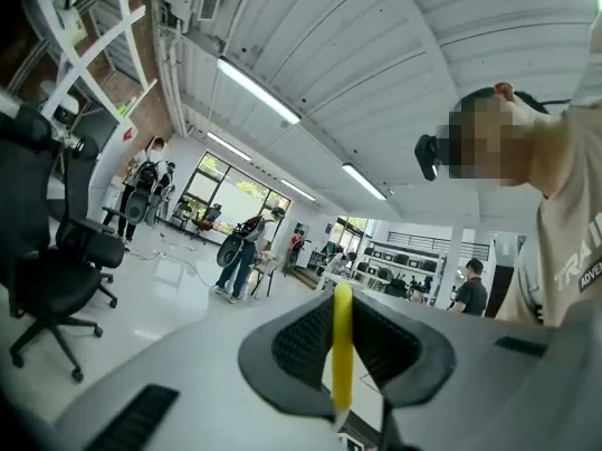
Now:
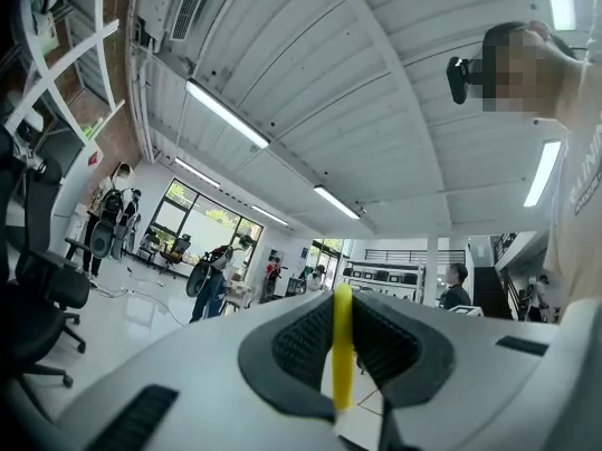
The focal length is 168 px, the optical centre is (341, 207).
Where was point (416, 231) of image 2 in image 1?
[442, 219]
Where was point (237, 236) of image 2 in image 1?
[266, 208]
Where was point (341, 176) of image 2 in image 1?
[370, 156]
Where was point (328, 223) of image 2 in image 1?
[354, 202]
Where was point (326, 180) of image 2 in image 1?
[355, 158]
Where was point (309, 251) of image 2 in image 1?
[333, 228]
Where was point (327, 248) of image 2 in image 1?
[351, 226]
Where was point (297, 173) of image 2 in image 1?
[326, 150]
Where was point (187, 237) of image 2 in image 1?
[217, 206]
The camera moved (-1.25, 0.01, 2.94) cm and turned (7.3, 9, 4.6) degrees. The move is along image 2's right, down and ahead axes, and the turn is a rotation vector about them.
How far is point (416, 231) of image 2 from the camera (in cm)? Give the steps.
Match in image 1: (442, 219)
Lens distortion: too large to triangulate
Estimated depth ≈ 392.1 cm
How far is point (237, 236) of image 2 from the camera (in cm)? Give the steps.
Match in image 1: (266, 208)
Lens distortion: too large to triangulate
Estimated depth ≈ 518.5 cm
